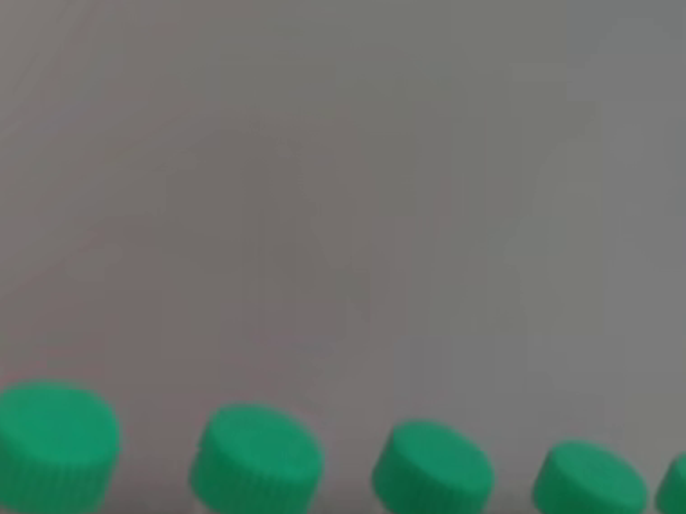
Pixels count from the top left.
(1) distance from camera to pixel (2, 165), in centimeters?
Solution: Maybe 30.2 cm.
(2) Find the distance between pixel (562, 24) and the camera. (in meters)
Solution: About 0.350 m from the camera.
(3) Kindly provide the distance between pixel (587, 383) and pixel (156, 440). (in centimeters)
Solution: That's roughly 16.7 cm.
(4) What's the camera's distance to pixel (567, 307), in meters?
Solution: I'd say 0.404 m.
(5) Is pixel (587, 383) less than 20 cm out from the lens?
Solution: No
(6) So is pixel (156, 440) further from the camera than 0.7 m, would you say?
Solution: No
